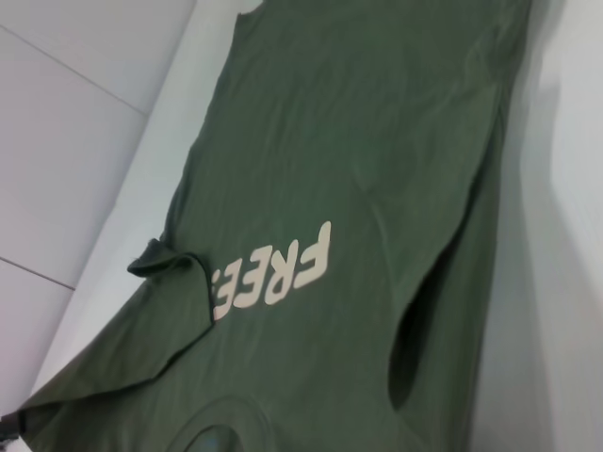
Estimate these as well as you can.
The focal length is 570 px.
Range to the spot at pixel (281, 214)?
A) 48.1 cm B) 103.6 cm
A
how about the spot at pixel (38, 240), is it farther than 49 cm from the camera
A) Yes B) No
A
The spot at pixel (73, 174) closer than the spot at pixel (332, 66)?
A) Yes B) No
B
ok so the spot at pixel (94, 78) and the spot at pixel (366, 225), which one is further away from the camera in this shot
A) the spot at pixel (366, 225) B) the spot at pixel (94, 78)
B
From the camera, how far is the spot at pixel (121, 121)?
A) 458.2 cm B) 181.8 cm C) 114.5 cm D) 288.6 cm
C
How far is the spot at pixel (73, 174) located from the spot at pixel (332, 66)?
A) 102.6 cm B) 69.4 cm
B
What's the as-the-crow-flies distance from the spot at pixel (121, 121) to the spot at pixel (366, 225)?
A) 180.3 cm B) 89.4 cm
B
